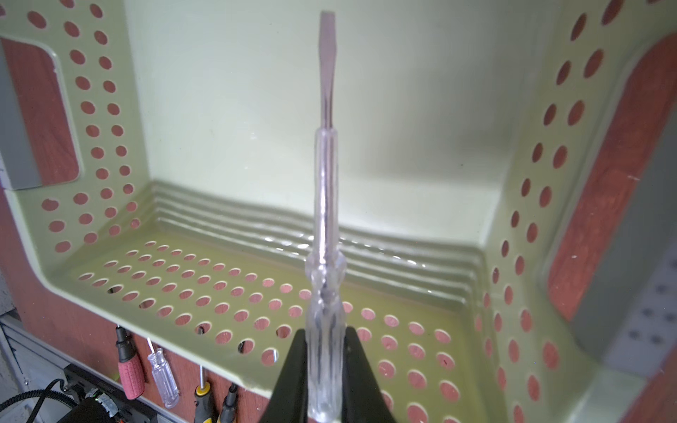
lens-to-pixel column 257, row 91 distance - 157 mm
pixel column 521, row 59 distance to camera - 111 mm
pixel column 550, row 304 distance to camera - 85 mm
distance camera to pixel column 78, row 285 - 162 mm
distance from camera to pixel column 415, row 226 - 149 mm
